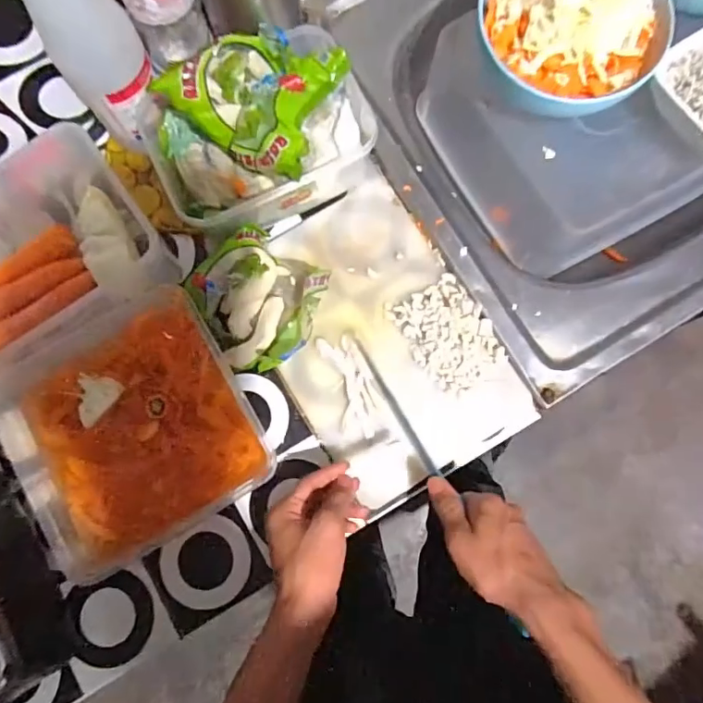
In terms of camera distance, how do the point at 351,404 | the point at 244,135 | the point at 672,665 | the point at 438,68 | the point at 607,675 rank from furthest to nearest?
the point at 672,665 → the point at 438,68 → the point at 351,404 → the point at 244,135 → the point at 607,675

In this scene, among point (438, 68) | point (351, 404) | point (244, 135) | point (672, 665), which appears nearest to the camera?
point (244, 135)

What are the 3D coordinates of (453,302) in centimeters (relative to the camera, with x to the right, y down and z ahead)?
(10.2, -4.9, 51.5)

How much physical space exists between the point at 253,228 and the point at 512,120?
0.267 m

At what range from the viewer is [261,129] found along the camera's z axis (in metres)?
0.440

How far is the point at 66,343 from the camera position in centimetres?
48.7

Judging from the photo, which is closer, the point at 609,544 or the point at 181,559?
the point at 181,559

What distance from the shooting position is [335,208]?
541 millimetres

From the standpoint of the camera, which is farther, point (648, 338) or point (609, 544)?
point (609, 544)

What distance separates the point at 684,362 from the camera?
1294 mm

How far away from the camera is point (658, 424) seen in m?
1.313

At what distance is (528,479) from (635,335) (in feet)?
2.683

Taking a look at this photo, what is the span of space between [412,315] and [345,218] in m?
0.124

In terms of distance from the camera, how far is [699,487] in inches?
51.30

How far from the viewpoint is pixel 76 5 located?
0.391m

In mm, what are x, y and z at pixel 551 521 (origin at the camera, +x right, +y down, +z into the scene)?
(481, 407, 1238)

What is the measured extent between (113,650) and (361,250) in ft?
1.486

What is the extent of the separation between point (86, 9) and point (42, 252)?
22.8 centimetres

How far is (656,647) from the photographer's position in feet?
3.982

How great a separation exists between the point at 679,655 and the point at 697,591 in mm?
155

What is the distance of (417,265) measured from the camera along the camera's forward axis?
0.527 m

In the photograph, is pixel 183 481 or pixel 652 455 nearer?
pixel 183 481

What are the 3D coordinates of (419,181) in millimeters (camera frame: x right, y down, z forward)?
(70, -174, 531)
